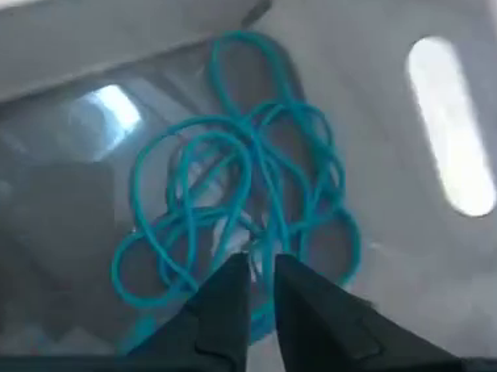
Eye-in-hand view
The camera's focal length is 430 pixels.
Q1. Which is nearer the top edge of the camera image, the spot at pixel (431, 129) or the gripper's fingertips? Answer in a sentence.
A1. The spot at pixel (431, 129) is nearer the top of the camera image than the gripper's fingertips.

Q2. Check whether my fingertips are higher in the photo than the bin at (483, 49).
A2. Nope.

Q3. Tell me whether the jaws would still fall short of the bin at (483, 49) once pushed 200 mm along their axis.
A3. Nope.

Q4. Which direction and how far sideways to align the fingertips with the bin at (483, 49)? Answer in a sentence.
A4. The left/right displacement of the bin at (483, 49) relative to the tool tip is 124 mm right.

